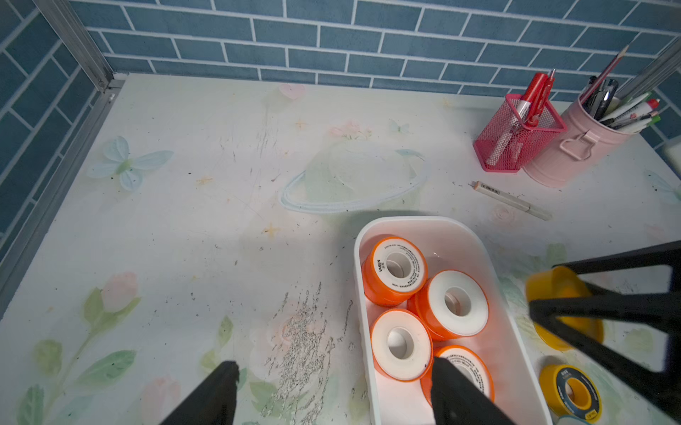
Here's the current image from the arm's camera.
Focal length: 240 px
Tell me how far into the scene the pen at pixel column 511, row 200 sits, measured from the camera. Use metres.
=> About 0.409 meters.
distance camera the spot at pixel column 387, row 55
Use metres.
=> About 0.500 meters.
distance from camera to the spot at pixel column 232, row 110 (metres)?
=> About 0.457 meters.
Please compute the straight-line distance between the pen at pixel column 511, row 200 and the spot at pixel column 232, row 110. Use metres.
=> About 0.529 meters.
Give the depth of the spot at pixel column 315, row 148 relative to the camera. Use metres.
=> About 0.430 meters.
Tell me the distance between the camera and the spot at pixel column 261, row 187. Use metres.
=> About 0.382 meters.
